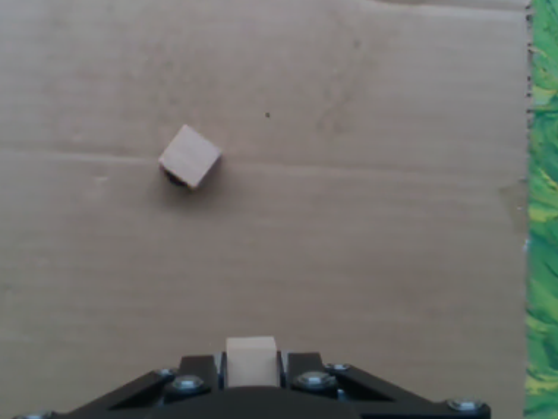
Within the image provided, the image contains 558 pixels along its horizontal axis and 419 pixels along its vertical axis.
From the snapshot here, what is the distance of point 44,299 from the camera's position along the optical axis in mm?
286

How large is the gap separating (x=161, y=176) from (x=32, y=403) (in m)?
0.111

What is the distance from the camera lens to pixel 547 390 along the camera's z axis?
12.15 inches

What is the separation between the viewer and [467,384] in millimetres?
301

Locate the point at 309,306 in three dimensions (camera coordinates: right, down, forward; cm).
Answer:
(1.4, 4.3, 29.5)

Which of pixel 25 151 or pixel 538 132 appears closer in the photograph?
pixel 25 151

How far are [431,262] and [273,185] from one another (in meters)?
0.079

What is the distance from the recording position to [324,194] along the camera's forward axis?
0.972ft

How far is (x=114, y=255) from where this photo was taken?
288 mm

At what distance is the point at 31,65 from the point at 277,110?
0.363 feet

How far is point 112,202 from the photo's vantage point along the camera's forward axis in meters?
0.289

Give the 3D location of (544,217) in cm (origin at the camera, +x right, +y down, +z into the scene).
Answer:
(12.3, 0.4, 31.1)

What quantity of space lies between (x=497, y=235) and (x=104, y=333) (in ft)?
0.590

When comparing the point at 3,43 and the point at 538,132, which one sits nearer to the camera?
the point at 3,43

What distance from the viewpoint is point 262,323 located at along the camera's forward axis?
29.3cm

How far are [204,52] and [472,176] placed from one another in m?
0.134

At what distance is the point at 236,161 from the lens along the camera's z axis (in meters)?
0.293

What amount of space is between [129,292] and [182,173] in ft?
0.192

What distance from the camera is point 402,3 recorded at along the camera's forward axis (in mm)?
303

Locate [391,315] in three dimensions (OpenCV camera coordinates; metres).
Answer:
(0.050, 0.047, 0.298)

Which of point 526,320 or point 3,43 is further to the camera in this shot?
point 526,320
